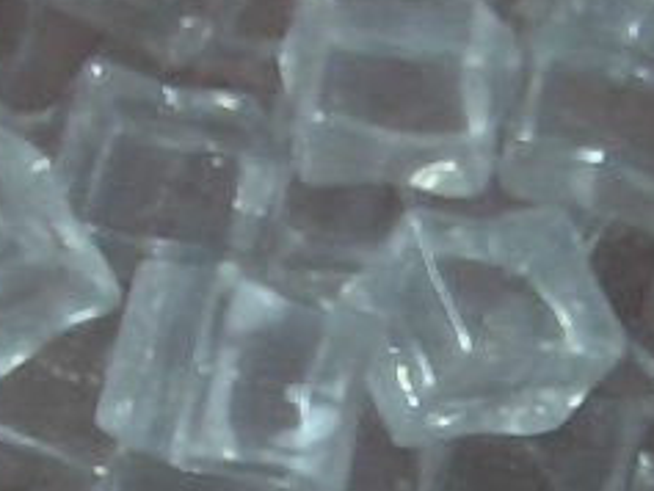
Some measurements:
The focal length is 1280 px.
I'm curious how wide the ice near column 492, row 313 is. Give it in m. Roughly is fine. Answer in JSON. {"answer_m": 0.03}
Find the depth of the ice near column 492, row 313. Give it in m. Roughly is fine. Answer in JSON. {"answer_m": 0.15}
